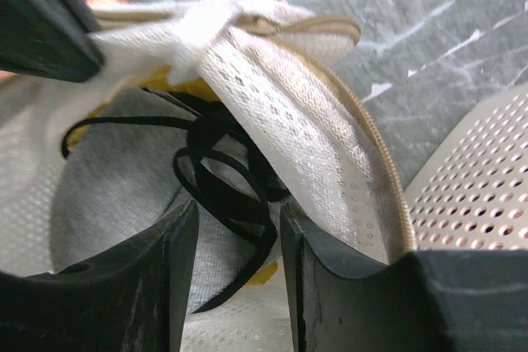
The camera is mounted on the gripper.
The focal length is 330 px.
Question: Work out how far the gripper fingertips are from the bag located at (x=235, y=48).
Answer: Approx. 0.074 m

